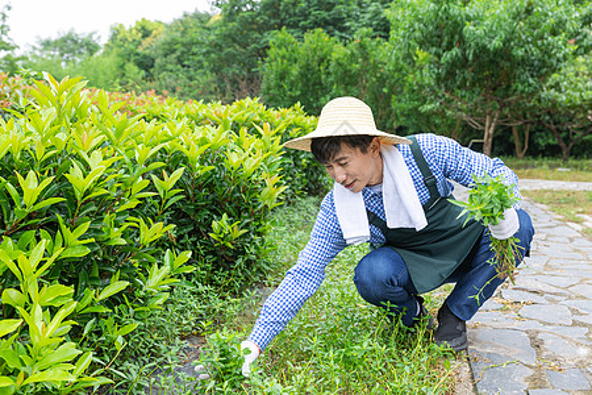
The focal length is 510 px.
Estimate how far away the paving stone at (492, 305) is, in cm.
350.6
